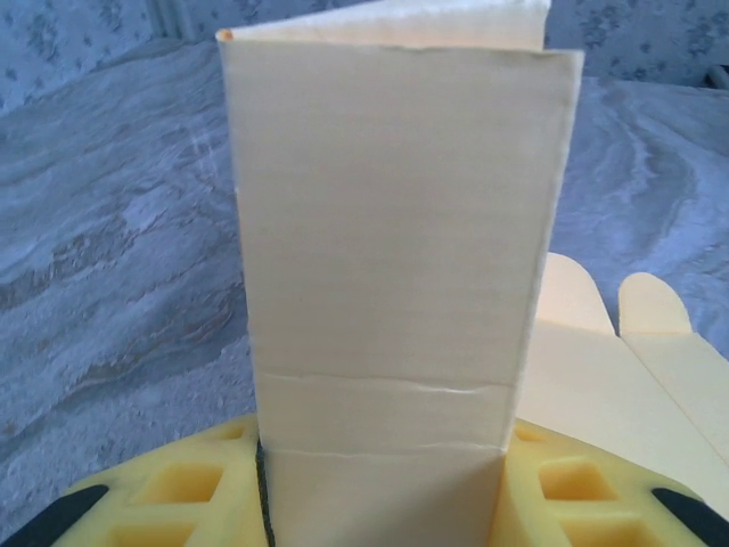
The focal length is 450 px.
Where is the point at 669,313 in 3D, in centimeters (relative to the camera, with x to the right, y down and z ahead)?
(15.9, 2.1, 23.5)

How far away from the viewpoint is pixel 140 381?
0.218m

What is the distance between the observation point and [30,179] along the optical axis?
35.0 centimetres

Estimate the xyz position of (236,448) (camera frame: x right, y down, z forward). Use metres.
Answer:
(-0.022, 0.029, 0.074)

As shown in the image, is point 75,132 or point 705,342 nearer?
point 705,342

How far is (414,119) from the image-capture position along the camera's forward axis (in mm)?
49

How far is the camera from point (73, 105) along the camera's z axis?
0.449 metres

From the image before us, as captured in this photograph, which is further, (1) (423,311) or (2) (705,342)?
(2) (705,342)

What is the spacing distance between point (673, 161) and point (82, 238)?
1.494ft

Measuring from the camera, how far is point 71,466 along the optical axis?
18.8cm

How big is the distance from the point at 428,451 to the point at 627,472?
0.029m

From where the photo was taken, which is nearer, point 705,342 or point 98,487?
point 98,487

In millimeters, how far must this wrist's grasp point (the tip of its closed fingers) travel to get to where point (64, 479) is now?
166

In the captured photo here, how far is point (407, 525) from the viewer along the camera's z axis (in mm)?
73

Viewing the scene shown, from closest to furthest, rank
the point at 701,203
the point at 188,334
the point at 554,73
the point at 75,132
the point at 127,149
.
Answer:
1. the point at 554,73
2. the point at 188,334
3. the point at 701,203
4. the point at 127,149
5. the point at 75,132

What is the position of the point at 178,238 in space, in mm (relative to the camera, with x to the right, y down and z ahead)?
(-128, -24, 297)

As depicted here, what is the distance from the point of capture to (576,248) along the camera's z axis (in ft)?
0.942

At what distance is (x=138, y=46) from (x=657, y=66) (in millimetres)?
682

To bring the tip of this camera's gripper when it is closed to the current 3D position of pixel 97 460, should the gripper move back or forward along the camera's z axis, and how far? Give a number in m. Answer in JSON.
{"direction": "forward", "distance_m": 0.097}

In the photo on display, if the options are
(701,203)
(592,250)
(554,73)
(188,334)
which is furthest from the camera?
(701,203)

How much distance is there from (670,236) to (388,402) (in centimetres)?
30.9

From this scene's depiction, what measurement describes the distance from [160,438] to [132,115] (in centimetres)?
35.4

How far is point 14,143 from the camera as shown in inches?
15.50

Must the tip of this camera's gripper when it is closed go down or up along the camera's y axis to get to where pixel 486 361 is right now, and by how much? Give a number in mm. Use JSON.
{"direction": "up", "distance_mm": 23}

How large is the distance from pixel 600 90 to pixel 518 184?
507 millimetres

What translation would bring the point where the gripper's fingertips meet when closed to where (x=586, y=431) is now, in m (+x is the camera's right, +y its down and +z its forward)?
(0.087, 0.029, 0.088)

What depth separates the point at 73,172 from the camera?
357 mm
